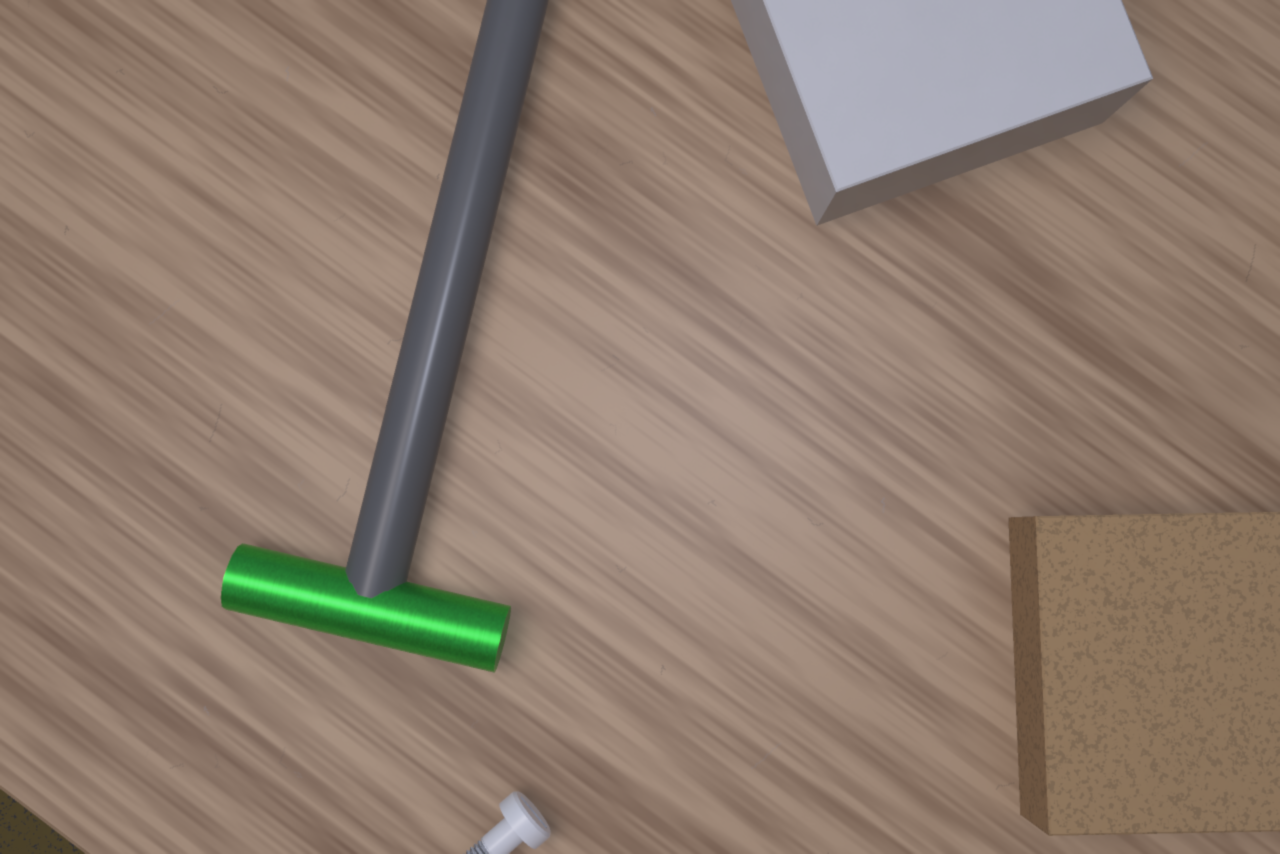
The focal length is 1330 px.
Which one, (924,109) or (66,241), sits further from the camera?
(66,241)

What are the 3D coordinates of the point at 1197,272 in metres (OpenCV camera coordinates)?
(0.232, -0.064, 0.555)

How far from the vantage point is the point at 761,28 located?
526mm

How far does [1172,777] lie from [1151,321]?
0.184 meters

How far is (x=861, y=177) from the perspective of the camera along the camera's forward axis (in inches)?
19.69

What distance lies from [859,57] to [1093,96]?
89 millimetres

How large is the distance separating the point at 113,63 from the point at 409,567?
248 millimetres

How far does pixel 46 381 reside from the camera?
550 millimetres

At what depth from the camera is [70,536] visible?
0.545 m

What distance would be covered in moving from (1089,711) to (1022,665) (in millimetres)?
35

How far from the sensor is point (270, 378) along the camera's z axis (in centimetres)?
55.0

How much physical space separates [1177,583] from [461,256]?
11.96 inches

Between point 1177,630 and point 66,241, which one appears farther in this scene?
point 66,241

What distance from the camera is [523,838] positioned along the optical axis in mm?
514

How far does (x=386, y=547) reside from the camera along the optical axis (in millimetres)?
520

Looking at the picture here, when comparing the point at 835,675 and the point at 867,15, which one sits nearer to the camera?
the point at 867,15

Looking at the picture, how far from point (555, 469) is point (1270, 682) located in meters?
0.287

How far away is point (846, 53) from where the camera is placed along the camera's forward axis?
504 mm

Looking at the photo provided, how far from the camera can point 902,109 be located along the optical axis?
19.77 inches

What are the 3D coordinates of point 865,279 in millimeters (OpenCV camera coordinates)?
(94, -61, 554)

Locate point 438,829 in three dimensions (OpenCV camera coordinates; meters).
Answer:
(-0.081, 0.162, 0.536)
